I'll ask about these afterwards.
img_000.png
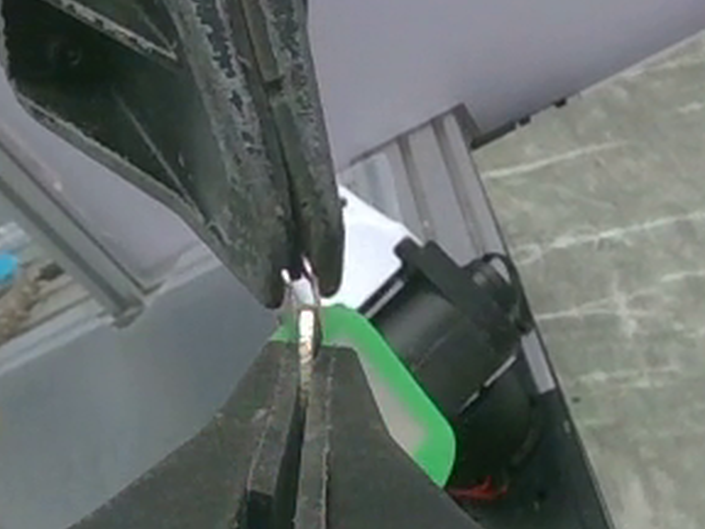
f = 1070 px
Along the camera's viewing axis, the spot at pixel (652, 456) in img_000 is 55.8 cm out.
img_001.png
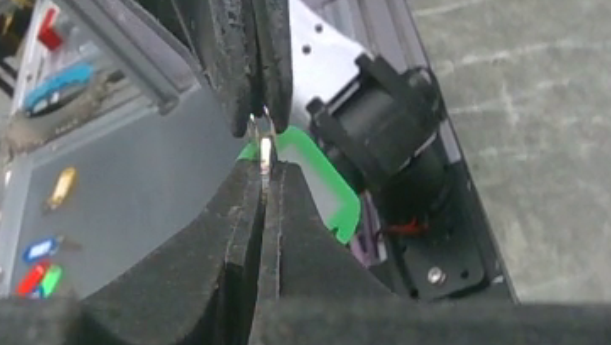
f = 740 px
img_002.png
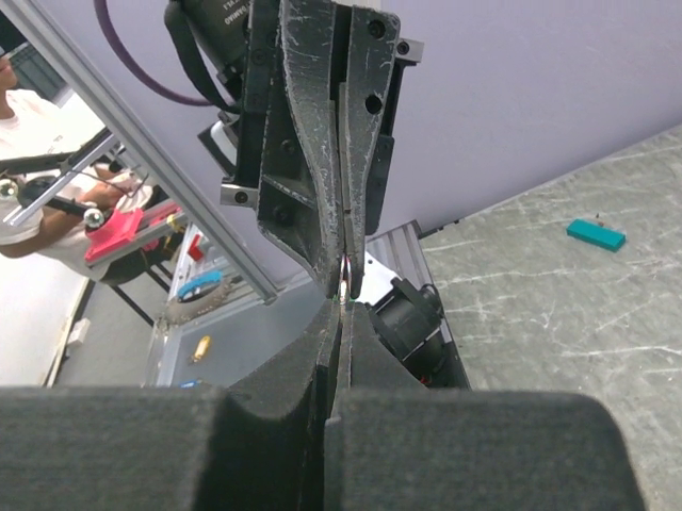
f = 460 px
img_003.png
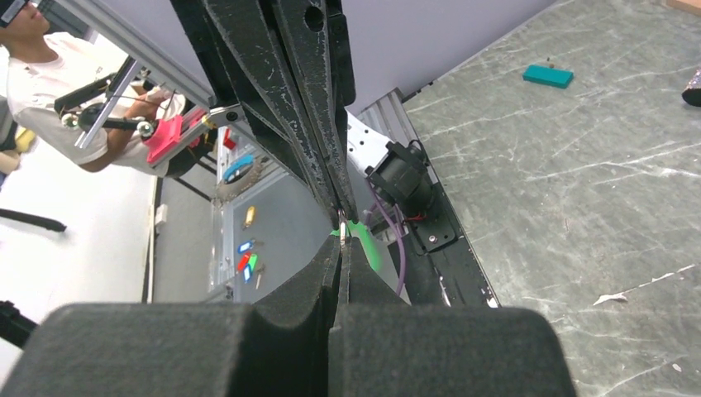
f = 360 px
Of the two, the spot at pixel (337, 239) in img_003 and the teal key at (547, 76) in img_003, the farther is the teal key at (547, 76) in img_003.
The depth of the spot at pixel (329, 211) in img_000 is 14.5 cm.
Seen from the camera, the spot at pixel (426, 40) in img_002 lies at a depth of 64.4 cm.
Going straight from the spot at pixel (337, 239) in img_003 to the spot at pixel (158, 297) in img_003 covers 264.5 cm.
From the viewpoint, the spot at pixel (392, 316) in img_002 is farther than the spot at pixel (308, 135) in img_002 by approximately 34.3 cm.
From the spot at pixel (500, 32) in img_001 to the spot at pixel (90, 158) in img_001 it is 49.1 cm.
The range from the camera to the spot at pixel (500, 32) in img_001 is 68.0 cm.
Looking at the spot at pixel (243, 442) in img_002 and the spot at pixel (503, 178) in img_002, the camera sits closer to the spot at pixel (243, 442) in img_002.
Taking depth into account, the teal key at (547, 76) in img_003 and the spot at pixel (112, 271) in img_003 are 268.1 cm apart.
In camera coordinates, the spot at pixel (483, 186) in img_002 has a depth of 80.5 cm.
